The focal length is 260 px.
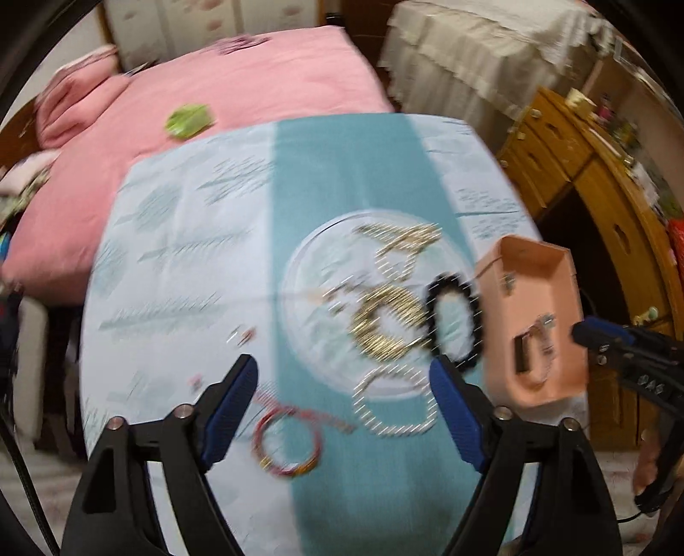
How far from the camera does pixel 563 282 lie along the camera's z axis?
0.24 meters

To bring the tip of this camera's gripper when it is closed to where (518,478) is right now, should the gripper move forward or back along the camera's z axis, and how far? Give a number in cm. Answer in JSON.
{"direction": "back", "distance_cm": 8.6}

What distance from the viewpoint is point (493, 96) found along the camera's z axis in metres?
0.68

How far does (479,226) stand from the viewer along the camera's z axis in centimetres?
29.7

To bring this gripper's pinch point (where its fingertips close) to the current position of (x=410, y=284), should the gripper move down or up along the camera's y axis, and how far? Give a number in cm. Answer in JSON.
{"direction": "up", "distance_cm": 4.1}

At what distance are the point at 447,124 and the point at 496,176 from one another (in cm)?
14.1

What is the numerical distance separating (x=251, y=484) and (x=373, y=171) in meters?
0.39

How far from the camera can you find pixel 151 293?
250mm

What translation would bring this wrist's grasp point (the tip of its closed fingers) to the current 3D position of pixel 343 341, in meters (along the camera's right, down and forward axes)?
(0.003, 0.013, 0.109)

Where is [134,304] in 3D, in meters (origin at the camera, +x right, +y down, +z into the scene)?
(-0.246, 0.017, 0.244)

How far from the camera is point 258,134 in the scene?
35.6 cm

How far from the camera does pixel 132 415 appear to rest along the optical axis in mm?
196

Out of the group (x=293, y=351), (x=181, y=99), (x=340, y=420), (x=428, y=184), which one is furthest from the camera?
(x=181, y=99)

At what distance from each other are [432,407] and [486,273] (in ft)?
0.47

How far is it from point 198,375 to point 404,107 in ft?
5.72

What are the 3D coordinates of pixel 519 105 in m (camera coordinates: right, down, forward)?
(0.718, -0.743, 0.672)

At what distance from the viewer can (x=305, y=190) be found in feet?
1.01

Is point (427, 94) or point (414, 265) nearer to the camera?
point (414, 265)

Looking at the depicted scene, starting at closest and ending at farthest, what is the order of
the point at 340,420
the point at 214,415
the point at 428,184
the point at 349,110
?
the point at 214,415 → the point at 340,420 → the point at 428,184 → the point at 349,110

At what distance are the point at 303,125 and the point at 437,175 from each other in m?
0.23

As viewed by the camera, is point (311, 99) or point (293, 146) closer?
point (293, 146)

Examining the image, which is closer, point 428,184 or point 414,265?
point 414,265

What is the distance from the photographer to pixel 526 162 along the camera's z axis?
0.72 meters

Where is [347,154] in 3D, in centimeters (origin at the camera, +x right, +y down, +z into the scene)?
(1.0, -19.2, 33.6)

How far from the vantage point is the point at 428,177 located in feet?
1.07

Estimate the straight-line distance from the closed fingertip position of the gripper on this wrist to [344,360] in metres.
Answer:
0.11

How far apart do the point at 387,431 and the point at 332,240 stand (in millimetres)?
200
